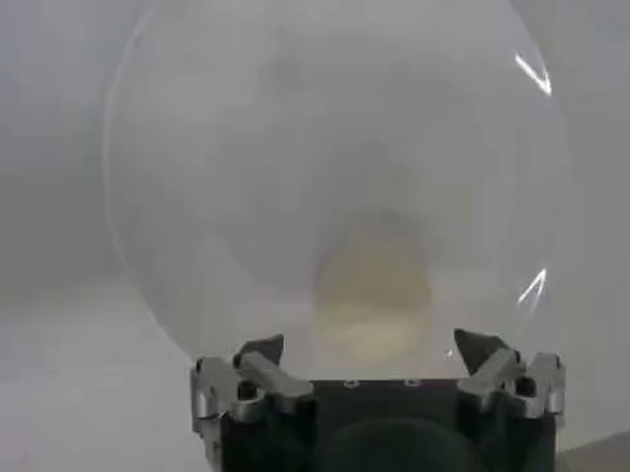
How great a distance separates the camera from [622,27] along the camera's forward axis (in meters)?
0.336

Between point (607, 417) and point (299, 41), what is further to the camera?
point (607, 417)

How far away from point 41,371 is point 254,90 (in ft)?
0.662

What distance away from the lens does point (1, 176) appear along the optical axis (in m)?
0.236

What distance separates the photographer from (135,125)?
9.41 inches

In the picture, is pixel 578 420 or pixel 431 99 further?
pixel 578 420

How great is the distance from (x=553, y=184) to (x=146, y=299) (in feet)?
1.000

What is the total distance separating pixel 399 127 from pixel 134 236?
0.183m

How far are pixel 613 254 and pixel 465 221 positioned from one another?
15.9 centimetres

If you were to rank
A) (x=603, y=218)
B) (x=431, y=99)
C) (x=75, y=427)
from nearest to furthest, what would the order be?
(x=75, y=427), (x=431, y=99), (x=603, y=218)

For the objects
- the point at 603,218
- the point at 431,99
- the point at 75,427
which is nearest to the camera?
the point at 75,427

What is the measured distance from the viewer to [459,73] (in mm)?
294

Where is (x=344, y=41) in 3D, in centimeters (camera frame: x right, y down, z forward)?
(2.0, -12.7, 27.4)

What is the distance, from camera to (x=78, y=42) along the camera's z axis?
0.242 metres

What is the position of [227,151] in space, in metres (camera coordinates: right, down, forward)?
(-0.052, -0.051, 0.260)

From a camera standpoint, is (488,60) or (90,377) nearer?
(90,377)

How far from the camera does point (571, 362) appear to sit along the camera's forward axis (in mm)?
338

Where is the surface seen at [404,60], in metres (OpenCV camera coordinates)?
(0.062, -0.121, 0.285)

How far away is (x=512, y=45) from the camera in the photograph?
0.952 feet

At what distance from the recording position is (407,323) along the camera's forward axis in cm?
29.6

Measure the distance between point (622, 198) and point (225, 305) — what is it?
0.344m

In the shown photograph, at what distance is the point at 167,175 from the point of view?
0.818 ft

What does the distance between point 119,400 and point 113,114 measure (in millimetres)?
163
